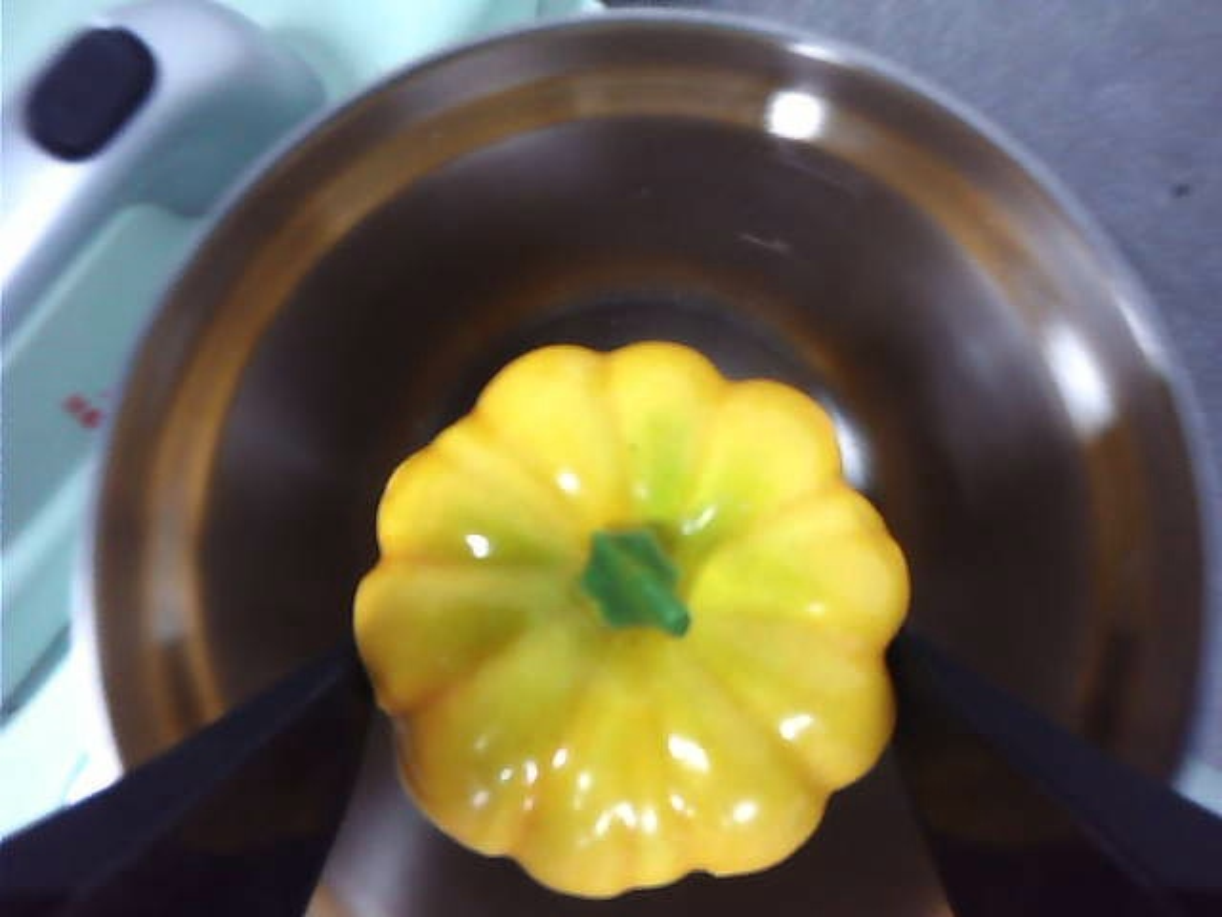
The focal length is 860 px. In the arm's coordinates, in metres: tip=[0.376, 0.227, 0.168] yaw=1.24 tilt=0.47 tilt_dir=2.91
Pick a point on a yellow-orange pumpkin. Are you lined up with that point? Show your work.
Yellow-orange pumpkin: pixel (631, 612)
Spot straight below the gripper: (633, 662)
Gap right in the picture ≈ 0.001 m
Gap up in the picture ≈ 0.009 m
Picture right, in the arm's axes = (cos(yaw), sin(yaw)) = (cos(1.24), sin(1.24)) = (0.325, 0.946)
Picture up, in the arm's axes = (-sin(yaw), cos(yaw)) = (-0.946, 0.325)
Move = gap right × picture right + gap up × picture up = 0.001 × (0.325, 0.946) + 0.009 × (-0.946, 0.325) = (-0.008, 0.004) m
Target = tip + move = (0.376, 0.227) + (-0.008, 0.004) = (0.368, 0.231) m
Distance to move = √((-0.008)² + 0.004²) = 0.009 m
Lined up (within 0.02 m)? 0.009 < 0.02, so yes
